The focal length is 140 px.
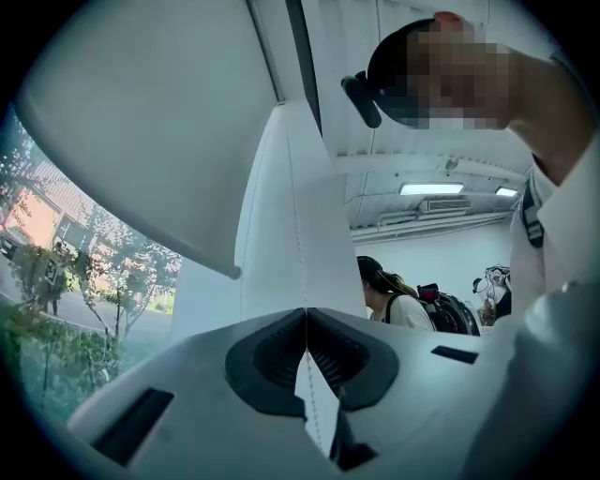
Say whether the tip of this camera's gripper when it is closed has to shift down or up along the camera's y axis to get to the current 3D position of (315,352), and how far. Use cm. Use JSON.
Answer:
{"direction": "down", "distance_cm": 3.1}

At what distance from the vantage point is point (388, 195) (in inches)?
75.96

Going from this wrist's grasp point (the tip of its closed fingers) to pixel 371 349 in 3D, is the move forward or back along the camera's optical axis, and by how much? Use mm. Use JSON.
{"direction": "back", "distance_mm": 60}

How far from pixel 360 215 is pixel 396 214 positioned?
2.213 ft

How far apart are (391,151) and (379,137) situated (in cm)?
26.1

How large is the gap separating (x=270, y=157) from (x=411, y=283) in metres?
2.918

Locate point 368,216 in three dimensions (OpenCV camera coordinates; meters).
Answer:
(1.217, -0.437, 2.383)

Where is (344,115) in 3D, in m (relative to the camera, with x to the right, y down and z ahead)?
(0.397, -1.149, 1.020)

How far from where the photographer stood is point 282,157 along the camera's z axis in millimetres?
362

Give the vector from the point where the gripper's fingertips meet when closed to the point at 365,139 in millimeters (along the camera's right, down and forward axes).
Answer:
(656, -1108, 1103)

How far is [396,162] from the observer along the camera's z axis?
4.402 feet

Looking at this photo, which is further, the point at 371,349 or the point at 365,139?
the point at 365,139

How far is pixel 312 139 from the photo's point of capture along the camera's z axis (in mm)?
395

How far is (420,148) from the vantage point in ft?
3.990

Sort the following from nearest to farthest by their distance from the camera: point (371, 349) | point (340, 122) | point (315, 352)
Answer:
point (371, 349) < point (315, 352) < point (340, 122)

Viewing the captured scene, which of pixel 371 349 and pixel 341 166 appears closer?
pixel 371 349

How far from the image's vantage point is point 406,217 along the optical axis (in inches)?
87.45

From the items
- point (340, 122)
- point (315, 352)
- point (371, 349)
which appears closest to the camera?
point (371, 349)

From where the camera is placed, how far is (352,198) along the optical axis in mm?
1995

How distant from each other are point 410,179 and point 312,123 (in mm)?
1932

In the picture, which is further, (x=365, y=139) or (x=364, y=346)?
(x=365, y=139)

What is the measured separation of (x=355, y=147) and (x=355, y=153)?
7.0 cm

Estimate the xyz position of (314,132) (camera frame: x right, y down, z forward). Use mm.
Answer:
(46, -374, 419)

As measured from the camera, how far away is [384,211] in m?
2.266

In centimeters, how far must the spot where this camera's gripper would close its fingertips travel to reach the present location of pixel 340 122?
156.3

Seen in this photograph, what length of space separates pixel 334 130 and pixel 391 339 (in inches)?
62.85

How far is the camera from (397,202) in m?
2.071
